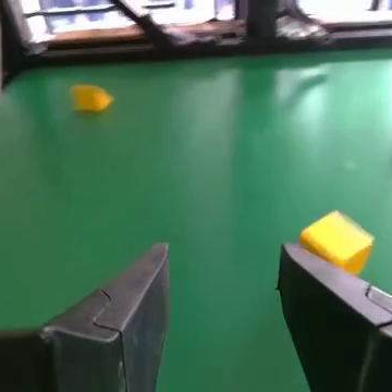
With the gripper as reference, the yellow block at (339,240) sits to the right.
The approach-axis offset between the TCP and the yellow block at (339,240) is 8 cm.
